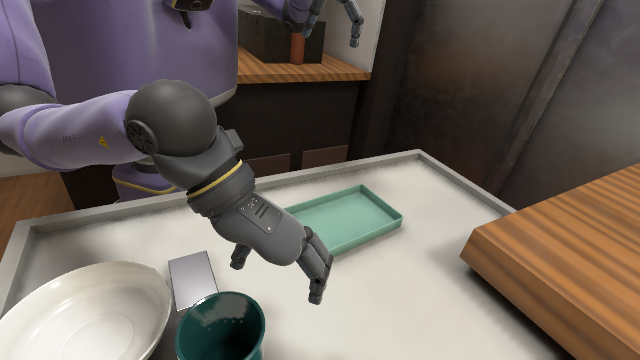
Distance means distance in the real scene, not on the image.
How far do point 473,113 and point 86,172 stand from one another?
64.34 inches

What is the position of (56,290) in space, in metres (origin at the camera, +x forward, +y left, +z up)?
(0.383, 0.341, -0.143)

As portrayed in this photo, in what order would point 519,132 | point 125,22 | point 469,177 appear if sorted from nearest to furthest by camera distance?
point 125,22 < point 519,132 < point 469,177

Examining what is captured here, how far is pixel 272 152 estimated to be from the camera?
1609 millimetres

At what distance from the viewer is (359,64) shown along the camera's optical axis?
5.207 ft

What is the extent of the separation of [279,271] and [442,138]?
3.856ft

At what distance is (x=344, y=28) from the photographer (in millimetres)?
1645

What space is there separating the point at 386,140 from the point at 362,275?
4.415 ft

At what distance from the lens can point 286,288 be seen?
1.560ft

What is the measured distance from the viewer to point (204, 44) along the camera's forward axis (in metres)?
0.684

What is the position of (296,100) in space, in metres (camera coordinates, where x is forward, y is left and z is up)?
(1.512, 0.120, 0.406)

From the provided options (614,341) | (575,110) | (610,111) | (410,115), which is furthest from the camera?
(410,115)

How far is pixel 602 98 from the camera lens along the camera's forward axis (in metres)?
0.890

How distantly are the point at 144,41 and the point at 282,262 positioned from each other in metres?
0.487

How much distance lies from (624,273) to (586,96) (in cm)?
72.0

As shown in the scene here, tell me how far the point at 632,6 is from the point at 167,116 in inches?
47.32

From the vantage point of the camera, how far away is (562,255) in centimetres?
46.8

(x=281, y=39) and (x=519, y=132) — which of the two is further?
(x=281, y=39)

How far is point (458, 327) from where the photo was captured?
17.83 inches

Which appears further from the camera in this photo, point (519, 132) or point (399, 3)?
point (399, 3)

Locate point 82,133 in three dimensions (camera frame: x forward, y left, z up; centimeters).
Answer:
(26.6, 21.4, 4.2)

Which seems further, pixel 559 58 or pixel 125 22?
pixel 559 58

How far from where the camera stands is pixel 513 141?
1.133 m
